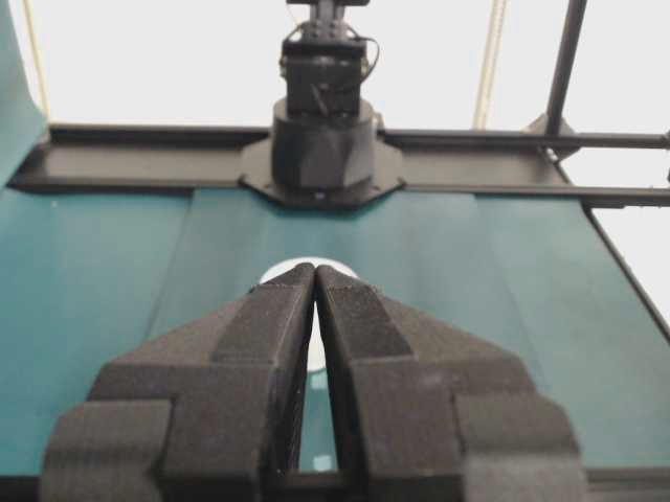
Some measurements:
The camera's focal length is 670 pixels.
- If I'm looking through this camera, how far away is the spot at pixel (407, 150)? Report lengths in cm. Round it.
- around 90 cm
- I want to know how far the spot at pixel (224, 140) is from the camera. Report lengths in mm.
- around 911 mm
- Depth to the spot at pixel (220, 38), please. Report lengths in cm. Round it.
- around 118 cm
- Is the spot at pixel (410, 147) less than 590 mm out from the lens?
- no
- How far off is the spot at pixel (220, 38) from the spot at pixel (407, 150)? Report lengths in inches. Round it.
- around 19 in
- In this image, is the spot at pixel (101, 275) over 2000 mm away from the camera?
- no
